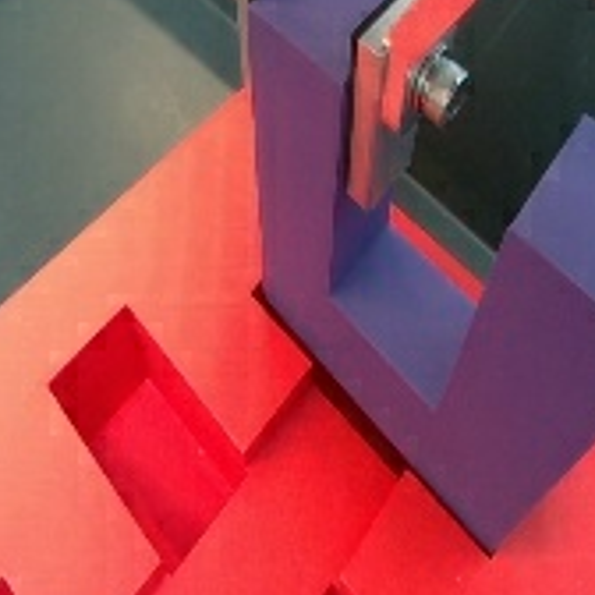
Query: is the surface at x=543, y=338 nearer to camera compared to the surface at x=139, y=79
Answer yes or no.
Result: Yes.
Query: Let me know whether the surface at x=37, y=419 is farther from the camera than 30 cm. Answer yes or no.
Result: No.
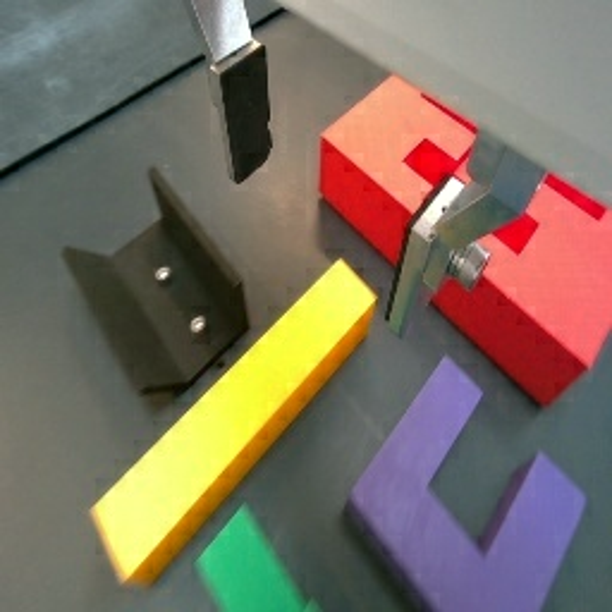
Query: is the surface at x=242, y=132 nearer to camera compared to the surface at x=407, y=481
Answer yes or no.
Result: Yes.
Query: Let me know whether the surface at x=374, y=101 is farther from the camera than 52 cm. Answer yes or no.
Result: No.
